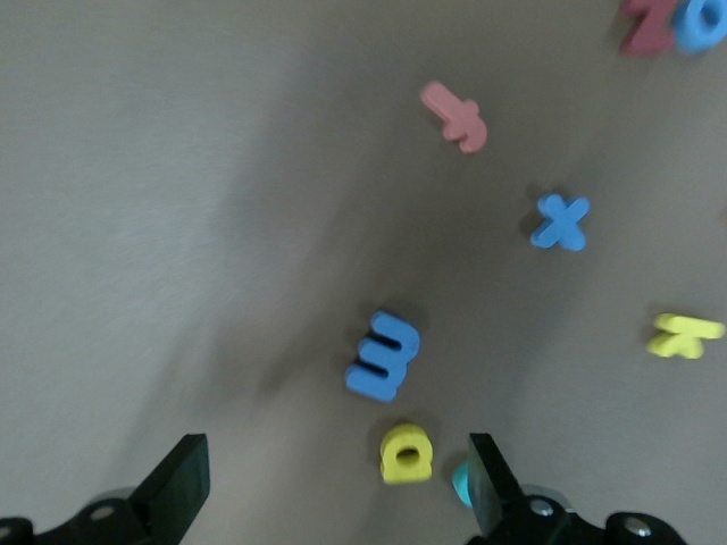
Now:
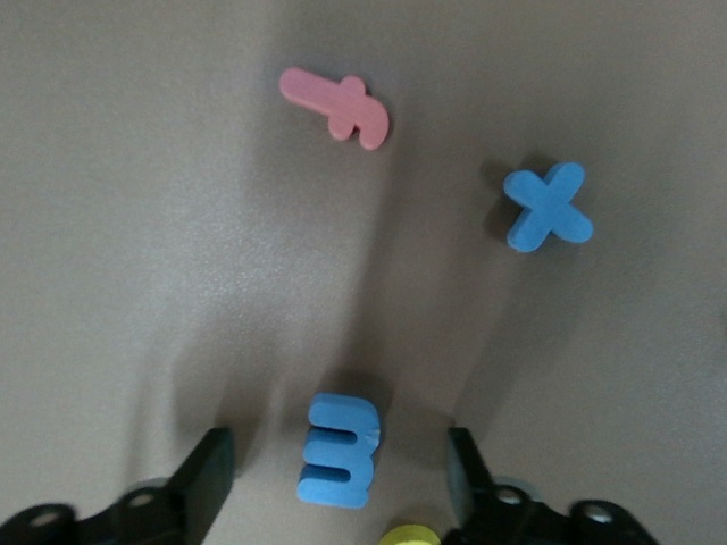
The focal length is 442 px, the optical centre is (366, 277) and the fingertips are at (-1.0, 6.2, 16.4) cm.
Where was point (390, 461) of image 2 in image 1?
[414, 372]
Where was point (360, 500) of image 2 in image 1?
[390, 394]
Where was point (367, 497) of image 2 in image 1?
[395, 394]
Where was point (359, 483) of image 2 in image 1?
[393, 382]
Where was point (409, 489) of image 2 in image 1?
[420, 398]
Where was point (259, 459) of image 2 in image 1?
[319, 354]
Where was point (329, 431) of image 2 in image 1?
[381, 340]
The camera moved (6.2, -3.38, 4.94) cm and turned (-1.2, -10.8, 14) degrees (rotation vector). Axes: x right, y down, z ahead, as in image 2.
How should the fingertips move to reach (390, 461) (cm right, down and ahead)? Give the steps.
Match in image 1: (414, 372)
Lens distortion: small
Corrected for the turn = (414, 372) rotated by (1.2, 10.8, -14) degrees = (522, 341)
Shift in x = 522 − 390 = 132 px
Pixels from centre = 522 − 366 = 156 px
Depth = (focal length × move right − pixels from centre × move ahead) / shift = (442 × 6.2 − 156 × 4.94) / 132 = (2740.4 − 770.64) / 132 = 1969.76 / 132 = 14.9 cm
Right of the camera = (x − centre x) × depth / focal length = (390 − 366) × 14.9 / 442 = 0.8 cm
Down from the camera = (y − centre y) × depth / focal length = (461 − 277) × 14.9 / 442 = 6.2 cm
Offset = (right, down, depth) − fingertips = (0.8, 6.2, 14.9) − (-1.0, 6.2, 16.4) = (1.8, 0.0, -1.5) cm
Between the fingers? yes
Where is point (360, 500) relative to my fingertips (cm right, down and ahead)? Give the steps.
Match in image 1: (390, 394)
Lens distortion: small
Corrected for the turn = (390, 394) rotated by (1.2, 10.8, -14) degrees = (502, 368)
Shift in x = 502 − 360 = 142 px
Pixels from centre = 502 − 366 = 136 px
Depth = (focal length × move right − pixels from centre × move ahead) / shift = (442 × 6.2 − 136 × 4.94) / 142 = (2740.4 − 671.84) / 142 = 2068.56 / 142 = 14.6 cm
Right of the camera = (x − centre x) × depth / focal length = (360 − 366) × 14.6 / 442 = -0.2 cm
Down from the camera = (y − centre y) × depth / focal length = (500 − 277) × 14.6 / 442 = 7.4 cm
Offset = (right, down, depth) − fingertips = (-0.2, 7.4, 14.6) − (-1.0, 6.2, 16.4) = (0.8, 1.2, -1.8) cm
Between the fingers? maybe
